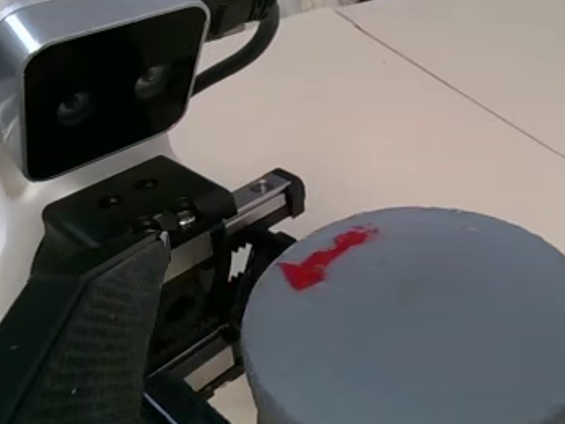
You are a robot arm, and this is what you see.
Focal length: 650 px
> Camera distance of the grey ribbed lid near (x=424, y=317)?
About 8.4cm
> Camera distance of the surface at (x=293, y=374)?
About 8.1cm
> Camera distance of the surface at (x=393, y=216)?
About 10.2cm
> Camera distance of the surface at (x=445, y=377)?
About 7.6cm
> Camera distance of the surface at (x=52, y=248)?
About 15.2cm
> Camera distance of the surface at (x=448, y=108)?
About 49.4cm
